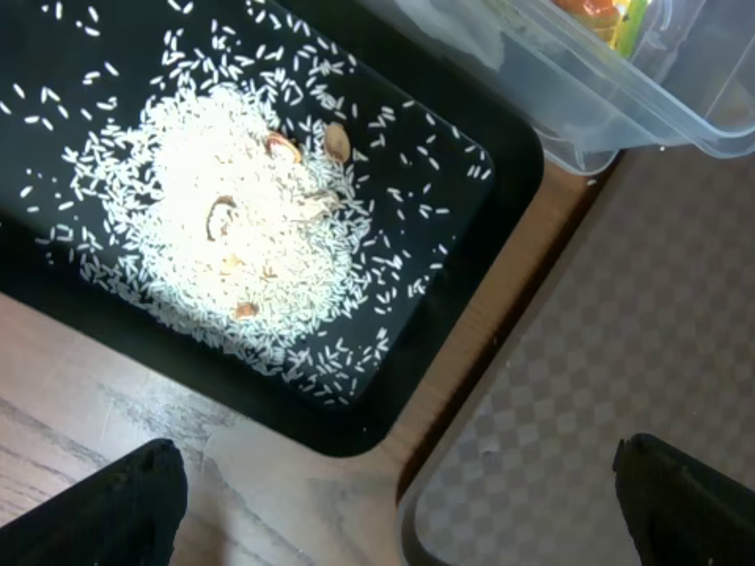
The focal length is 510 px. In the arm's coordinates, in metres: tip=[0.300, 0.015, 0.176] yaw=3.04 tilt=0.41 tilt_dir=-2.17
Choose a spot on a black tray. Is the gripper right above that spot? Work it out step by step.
Black tray: at (33, 65)
Where the gripper would land: (325, 311)
Error right in the picture ~ -0.135 m
Error up in the picture ~ 0.118 m
Picture right, in the arm's axes = (cos(yaw), sin(yaw)) = (cos(3.04), sin(3.04)) = (-0.995, 0.101)
Picture up, in the arm's axes = (-sin(yaw), cos(yaw)) = (-0.101, -0.995)
Move = error right * picture right + error up * picture up = -0.135 * (-0.995, 0.101) + 0.118 * (-0.101, -0.995) = (0.122, -0.131) m
Target = tip + move = (0.300, 0.015) + (0.122, -0.131) = (0.422, -0.116) m
Length of the move = sqrt(0.122**2 + (-0.131)**2) = 0.179 m
Lined up (within 0.02 m)? 0.179 >= 0.02, so no
